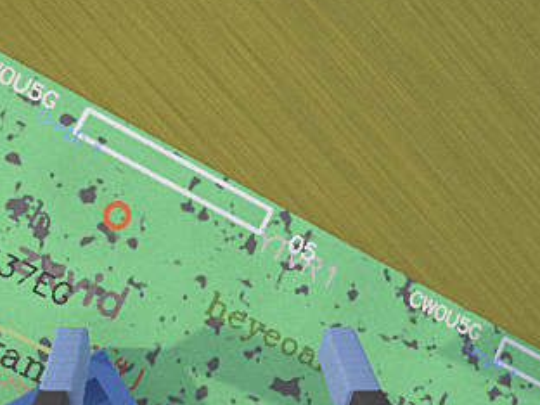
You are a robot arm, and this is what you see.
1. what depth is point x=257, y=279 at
0.164 m
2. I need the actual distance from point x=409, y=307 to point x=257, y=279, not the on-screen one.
0.057 m
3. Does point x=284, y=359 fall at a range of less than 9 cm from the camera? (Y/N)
N
